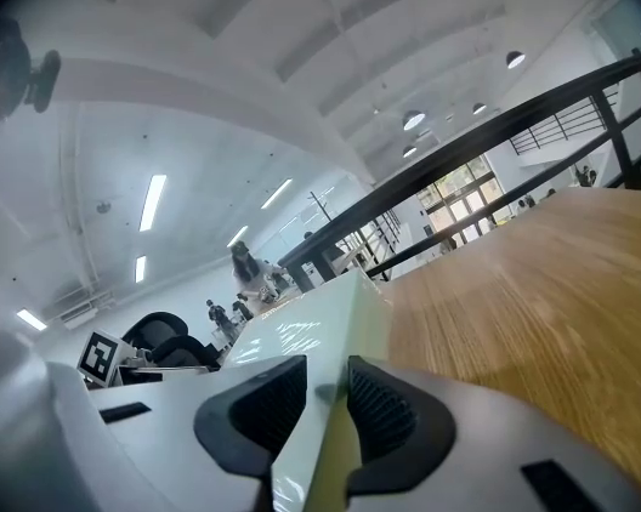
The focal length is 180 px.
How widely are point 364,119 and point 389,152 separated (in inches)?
93.93

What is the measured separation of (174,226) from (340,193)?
5297 mm

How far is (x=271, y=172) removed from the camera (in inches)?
200.45

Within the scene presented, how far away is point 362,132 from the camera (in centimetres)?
508.2

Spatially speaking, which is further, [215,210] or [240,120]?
[215,210]

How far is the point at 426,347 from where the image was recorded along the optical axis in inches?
8.81

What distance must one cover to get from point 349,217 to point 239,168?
4.482 meters

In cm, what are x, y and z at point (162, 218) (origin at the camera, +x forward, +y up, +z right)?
(359.2, 92.4, -374.2)

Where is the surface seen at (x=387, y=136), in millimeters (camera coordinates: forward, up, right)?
(5809, 4349, 2377)

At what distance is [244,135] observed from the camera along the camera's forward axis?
3227 mm

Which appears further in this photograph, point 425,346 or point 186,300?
point 186,300

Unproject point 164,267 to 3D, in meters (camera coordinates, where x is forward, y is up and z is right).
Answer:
(4.973, -0.302, -5.057)

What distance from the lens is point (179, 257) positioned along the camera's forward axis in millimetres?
5392

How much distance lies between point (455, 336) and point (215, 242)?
7544 millimetres

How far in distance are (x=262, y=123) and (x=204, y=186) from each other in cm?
324.8

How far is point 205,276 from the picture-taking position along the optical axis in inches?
242.01

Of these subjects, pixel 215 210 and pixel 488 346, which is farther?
pixel 215 210

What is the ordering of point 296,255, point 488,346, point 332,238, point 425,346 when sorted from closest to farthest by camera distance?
point 488,346 < point 425,346 < point 332,238 < point 296,255

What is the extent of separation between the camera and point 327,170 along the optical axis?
587.0cm

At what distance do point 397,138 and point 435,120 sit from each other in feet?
4.971

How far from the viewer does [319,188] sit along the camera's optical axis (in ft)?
20.003

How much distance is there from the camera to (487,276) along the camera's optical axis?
26.2 centimetres

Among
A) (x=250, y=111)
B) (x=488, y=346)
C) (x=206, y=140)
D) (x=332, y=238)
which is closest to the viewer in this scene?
(x=488, y=346)
